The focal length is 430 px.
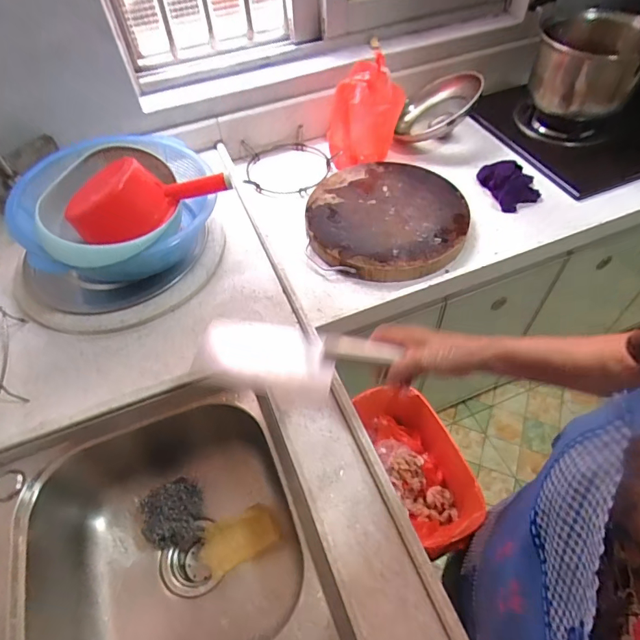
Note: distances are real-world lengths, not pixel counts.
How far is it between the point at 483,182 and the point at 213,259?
0.589 meters

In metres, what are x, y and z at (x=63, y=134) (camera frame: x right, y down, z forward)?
(-0.535, -0.387, 0.901)

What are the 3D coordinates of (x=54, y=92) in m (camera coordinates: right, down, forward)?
(-0.519, -0.444, 0.842)

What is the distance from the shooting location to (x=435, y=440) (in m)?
0.749

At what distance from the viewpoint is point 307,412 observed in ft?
1.948

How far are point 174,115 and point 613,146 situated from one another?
40.79 inches

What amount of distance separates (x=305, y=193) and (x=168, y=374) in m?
0.514

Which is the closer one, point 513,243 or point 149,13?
point 513,243

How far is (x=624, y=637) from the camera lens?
8.09 inches

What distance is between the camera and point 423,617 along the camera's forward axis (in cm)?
44.9

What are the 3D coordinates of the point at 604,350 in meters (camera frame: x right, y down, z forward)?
(0.283, 0.031, 0.429)

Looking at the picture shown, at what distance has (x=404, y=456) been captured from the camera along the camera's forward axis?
2.436 feet

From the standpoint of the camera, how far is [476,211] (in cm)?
87.3

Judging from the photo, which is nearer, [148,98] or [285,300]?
[285,300]

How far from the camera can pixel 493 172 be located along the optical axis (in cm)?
89.6

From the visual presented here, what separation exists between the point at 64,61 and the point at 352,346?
0.790 metres

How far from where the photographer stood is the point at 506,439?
1.377m

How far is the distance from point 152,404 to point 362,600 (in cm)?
38.7

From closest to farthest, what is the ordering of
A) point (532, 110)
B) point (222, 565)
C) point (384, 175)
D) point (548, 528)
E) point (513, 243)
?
1. point (548, 528)
2. point (222, 565)
3. point (513, 243)
4. point (384, 175)
5. point (532, 110)

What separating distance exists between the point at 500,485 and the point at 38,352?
1242mm

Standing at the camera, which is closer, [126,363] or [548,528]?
[548,528]

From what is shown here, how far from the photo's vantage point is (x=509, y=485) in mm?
1289

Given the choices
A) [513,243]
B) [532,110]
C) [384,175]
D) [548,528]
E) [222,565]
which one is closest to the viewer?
[548,528]
